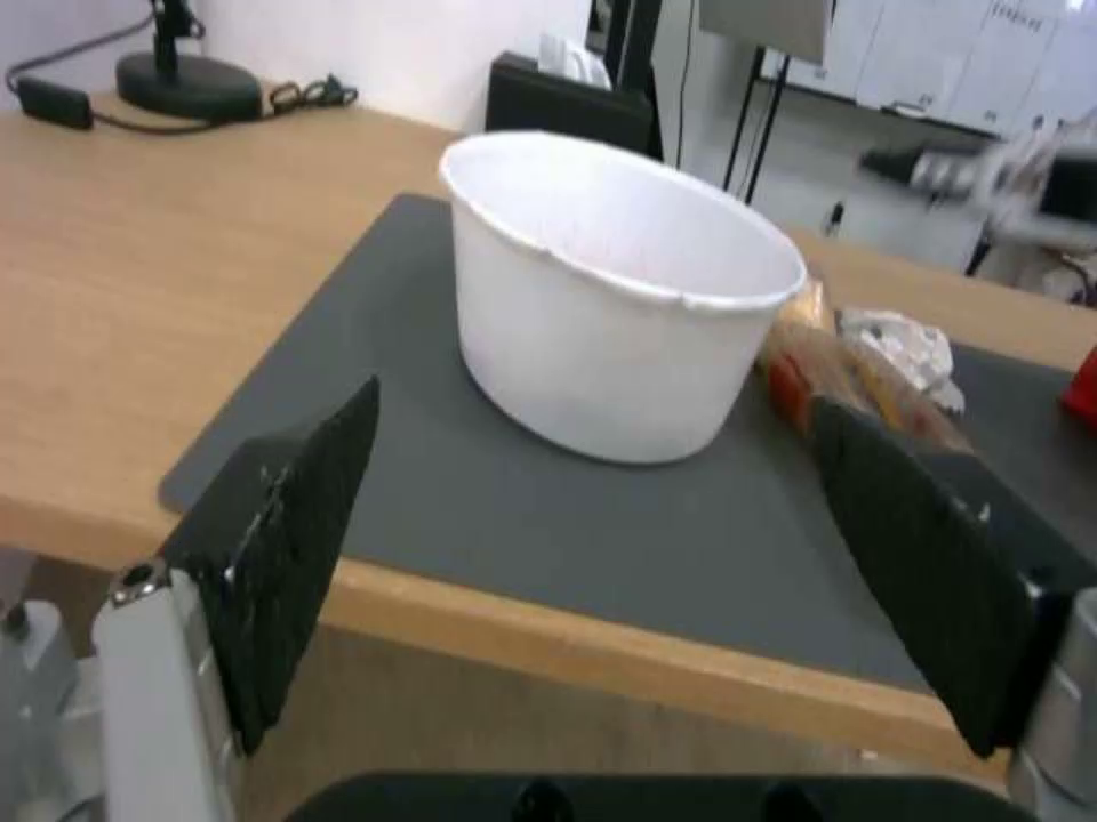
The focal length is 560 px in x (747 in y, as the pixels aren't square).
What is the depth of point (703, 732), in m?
1.141
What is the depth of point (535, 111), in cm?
66.4
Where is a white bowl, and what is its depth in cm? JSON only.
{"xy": [592, 327], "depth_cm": 27.3}
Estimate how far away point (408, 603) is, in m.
0.241
